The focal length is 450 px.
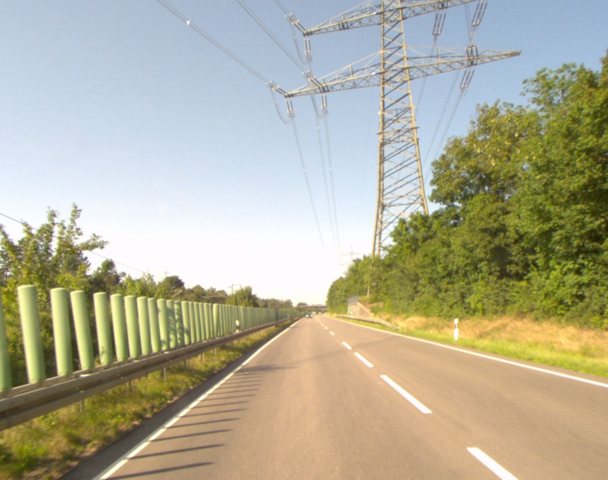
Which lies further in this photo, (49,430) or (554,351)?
(554,351)

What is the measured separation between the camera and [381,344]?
21082 mm

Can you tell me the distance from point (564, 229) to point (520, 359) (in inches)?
250

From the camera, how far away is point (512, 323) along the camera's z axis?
21228 millimetres

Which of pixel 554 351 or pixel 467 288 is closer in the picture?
pixel 554 351

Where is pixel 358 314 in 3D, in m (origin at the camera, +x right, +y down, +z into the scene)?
(7.65, 10.68, 63.26)

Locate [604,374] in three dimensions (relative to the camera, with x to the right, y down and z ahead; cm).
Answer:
(676, 303, 990)

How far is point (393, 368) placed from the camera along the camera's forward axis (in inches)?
491

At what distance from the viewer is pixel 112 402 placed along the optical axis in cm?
766

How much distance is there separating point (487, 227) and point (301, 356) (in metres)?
11.2

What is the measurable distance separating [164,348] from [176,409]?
2.87 meters

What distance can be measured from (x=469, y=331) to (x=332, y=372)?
14814mm

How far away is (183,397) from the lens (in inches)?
355

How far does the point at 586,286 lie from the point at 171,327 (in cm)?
1455

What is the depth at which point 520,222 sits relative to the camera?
18.1 meters

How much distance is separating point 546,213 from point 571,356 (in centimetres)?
596

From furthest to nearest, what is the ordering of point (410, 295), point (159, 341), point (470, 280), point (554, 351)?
1. point (410, 295)
2. point (470, 280)
3. point (554, 351)
4. point (159, 341)

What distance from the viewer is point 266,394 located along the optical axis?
9194mm

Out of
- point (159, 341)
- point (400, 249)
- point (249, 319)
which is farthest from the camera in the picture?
point (400, 249)

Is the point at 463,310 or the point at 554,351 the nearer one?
the point at 554,351

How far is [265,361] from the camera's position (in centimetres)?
1530

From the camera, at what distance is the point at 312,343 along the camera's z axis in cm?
2236

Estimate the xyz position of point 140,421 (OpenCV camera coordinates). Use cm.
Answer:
(-261, 287, 680)
